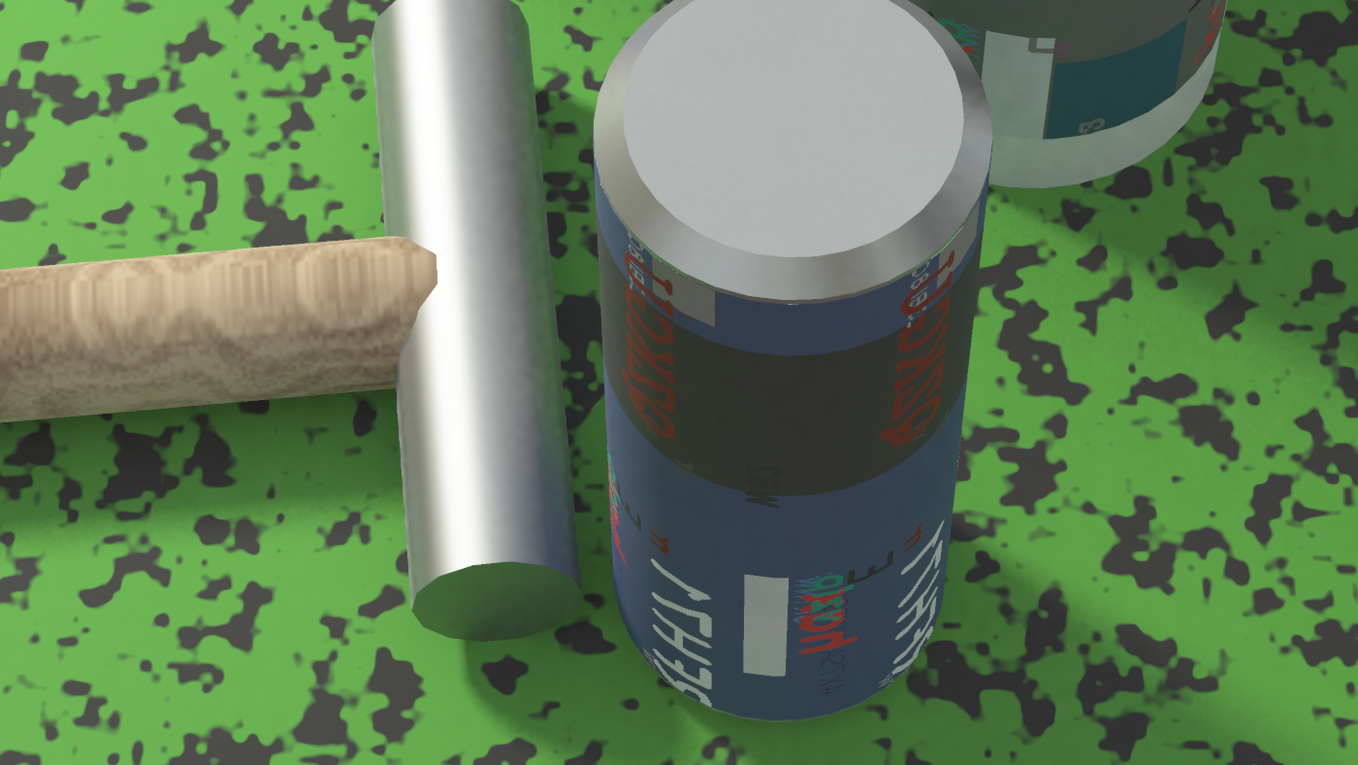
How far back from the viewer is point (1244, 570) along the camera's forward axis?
0.637 meters

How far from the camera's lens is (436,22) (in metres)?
0.660

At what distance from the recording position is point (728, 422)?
0.541 metres

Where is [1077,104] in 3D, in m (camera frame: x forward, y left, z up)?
(0.653, -0.066, 0.046)

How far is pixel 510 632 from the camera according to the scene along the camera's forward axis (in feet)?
2.064

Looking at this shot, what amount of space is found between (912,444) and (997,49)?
0.107 meters

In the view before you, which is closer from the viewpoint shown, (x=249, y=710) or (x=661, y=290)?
(x=661, y=290)

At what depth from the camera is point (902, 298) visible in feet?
1.699

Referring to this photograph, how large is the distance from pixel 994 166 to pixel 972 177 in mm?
153

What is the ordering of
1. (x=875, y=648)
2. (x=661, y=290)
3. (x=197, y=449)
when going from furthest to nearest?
(x=197, y=449) → (x=875, y=648) → (x=661, y=290)

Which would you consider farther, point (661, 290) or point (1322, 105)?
point (1322, 105)

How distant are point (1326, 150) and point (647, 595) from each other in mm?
156

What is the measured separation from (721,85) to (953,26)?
4.92 inches

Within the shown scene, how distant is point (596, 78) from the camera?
687 mm

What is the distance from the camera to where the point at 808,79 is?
523 millimetres

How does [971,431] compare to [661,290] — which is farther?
[971,431]

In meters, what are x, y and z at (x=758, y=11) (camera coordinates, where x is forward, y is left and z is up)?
(0.529, -0.011, 0.050)

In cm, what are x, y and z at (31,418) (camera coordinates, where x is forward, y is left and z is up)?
(64.3, 10.5, -0.6)

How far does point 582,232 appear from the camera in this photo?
26.39 inches

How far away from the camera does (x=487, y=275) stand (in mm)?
635

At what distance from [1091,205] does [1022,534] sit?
2.56 inches

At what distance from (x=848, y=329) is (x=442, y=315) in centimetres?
12.9

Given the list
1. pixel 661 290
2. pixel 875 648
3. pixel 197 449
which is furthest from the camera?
pixel 197 449
